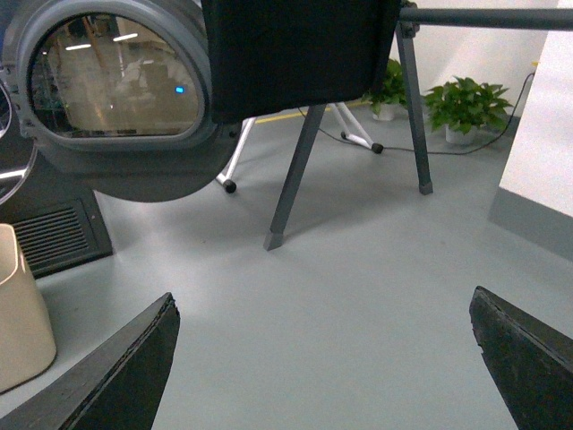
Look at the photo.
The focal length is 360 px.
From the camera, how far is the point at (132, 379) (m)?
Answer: Somewhere near 0.075 m.
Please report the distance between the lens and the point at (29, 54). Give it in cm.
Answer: Close to 67.1 cm.
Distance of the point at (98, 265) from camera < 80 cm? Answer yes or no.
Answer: No
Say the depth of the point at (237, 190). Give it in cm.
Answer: Somewhere near 144.0 cm.
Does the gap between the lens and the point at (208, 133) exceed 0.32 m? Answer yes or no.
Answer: Yes
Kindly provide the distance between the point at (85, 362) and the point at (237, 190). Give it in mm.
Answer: Looks like 1387 mm.
